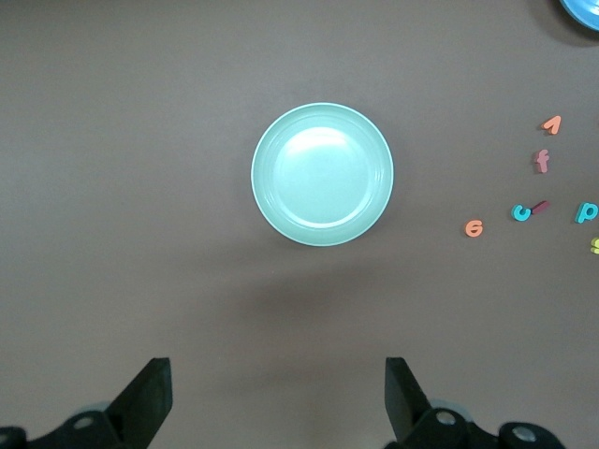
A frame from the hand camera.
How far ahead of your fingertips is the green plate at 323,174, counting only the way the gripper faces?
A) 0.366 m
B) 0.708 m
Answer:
A
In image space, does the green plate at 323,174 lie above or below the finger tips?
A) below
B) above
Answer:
B
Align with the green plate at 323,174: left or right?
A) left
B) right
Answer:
B
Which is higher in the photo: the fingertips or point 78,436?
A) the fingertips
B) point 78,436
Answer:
A
